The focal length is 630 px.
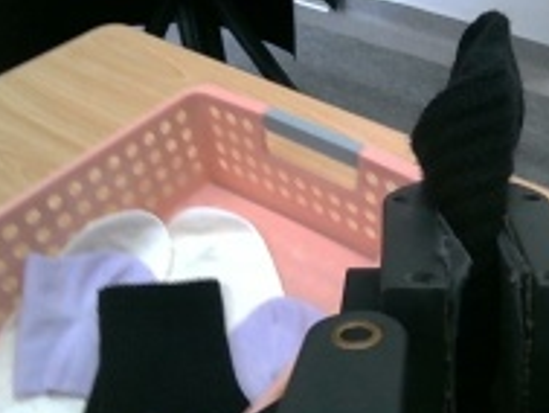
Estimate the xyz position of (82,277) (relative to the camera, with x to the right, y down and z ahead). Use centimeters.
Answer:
(-11.7, 4.5, 43.1)

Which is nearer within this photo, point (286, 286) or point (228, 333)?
point (228, 333)

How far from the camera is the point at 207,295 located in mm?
417

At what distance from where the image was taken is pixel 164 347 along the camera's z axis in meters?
0.387

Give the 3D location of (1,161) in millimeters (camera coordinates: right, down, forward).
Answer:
(-218, -37, 573)

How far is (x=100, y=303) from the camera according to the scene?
16.14 inches

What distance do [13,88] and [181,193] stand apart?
255mm

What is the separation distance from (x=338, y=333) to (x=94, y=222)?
0.393 m

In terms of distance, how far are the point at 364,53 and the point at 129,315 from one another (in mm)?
1551

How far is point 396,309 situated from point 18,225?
36.7cm

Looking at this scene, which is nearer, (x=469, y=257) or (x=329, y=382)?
(x=329, y=382)

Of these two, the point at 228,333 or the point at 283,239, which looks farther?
the point at 283,239

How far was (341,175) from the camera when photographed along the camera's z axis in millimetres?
483

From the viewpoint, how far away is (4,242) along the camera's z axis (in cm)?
40.4

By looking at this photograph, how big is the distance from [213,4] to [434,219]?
161.2cm

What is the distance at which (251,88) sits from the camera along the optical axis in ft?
2.000

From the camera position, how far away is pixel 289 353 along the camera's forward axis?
0.382 meters

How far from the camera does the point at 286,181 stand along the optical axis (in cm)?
46.0

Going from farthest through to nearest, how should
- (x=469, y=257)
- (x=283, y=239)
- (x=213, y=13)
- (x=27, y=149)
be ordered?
(x=213, y=13)
(x=27, y=149)
(x=283, y=239)
(x=469, y=257)

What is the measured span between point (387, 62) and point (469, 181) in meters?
1.763

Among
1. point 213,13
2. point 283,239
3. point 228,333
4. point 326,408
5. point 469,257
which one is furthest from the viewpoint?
point 213,13

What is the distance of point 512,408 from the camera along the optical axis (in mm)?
77

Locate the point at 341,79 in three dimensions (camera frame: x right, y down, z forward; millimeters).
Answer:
(188, -349, 1741)
